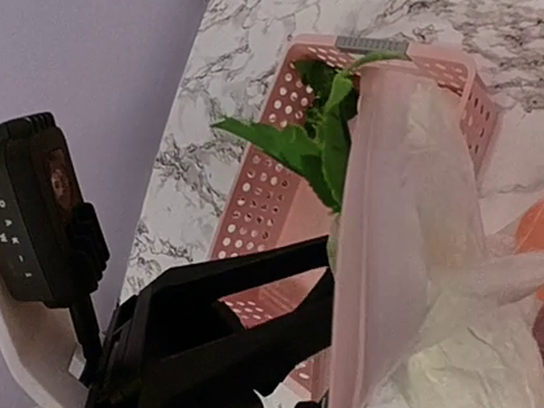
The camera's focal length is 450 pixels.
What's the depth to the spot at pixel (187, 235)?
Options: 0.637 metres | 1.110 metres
0.637 metres
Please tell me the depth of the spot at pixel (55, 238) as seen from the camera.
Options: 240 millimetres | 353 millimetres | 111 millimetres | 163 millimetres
111 millimetres
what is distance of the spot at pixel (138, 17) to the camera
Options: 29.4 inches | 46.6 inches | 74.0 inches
29.4 inches
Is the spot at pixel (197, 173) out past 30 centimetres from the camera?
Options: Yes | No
Yes
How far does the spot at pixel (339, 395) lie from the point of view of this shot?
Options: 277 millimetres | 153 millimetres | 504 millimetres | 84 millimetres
84 millimetres
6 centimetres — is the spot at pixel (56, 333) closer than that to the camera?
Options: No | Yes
No
